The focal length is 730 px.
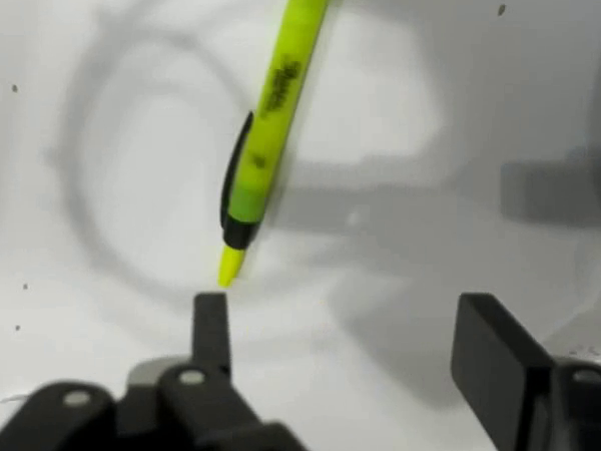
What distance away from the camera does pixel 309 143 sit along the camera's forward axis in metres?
0.268

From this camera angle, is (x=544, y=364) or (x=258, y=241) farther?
(x=258, y=241)

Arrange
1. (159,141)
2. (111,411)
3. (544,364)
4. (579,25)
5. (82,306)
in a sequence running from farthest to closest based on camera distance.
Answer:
(82,306)
(159,141)
(579,25)
(544,364)
(111,411)

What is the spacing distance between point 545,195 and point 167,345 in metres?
0.165

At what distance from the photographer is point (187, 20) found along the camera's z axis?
0.821 feet

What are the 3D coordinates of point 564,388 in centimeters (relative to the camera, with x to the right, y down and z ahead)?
(4.3, 2.7, 12.8)

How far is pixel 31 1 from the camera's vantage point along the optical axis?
0.251 m

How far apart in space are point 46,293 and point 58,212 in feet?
0.141

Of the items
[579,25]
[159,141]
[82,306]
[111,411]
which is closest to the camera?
[111,411]

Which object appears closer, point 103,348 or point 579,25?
point 579,25

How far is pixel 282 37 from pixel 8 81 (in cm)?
10.5

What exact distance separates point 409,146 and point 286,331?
0.096 meters

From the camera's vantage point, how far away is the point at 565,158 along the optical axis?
26.2cm

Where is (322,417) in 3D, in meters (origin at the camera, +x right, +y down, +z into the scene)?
(0.009, 0.087, 0.332)

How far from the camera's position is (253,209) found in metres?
0.274

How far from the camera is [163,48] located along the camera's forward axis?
0.838 ft

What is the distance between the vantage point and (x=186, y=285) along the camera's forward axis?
11.98 inches

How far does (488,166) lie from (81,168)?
151mm

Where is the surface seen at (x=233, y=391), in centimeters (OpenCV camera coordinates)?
(-1.1, 2.7, 12.0)

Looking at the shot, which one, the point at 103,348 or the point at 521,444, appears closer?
the point at 521,444

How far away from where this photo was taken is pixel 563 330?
0.295 metres

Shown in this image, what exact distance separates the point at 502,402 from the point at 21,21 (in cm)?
20.5

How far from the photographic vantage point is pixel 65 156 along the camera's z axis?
0.280 meters
